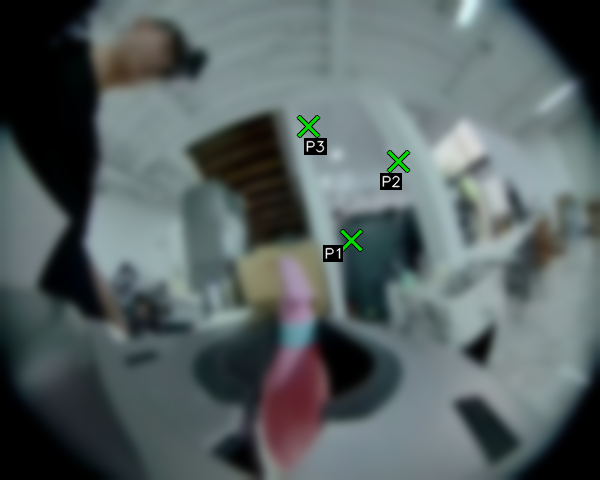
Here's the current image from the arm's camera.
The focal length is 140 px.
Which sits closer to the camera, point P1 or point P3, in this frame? Point P1
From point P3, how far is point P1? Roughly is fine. Around 4.8 m
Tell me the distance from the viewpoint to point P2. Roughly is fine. Around 1.0 m
